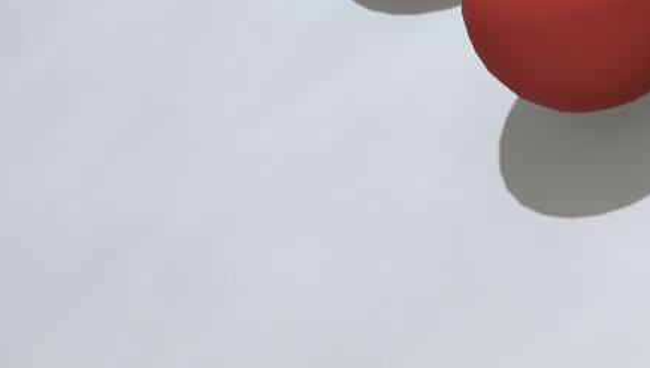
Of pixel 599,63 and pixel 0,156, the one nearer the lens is pixel 599,63.
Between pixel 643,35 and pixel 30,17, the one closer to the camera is pixel 643,35.
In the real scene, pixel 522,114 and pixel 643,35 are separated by 2.8 in, point to point.
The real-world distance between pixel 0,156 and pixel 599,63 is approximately 13.8 in.
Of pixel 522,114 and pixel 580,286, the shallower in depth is pixel 580,286.
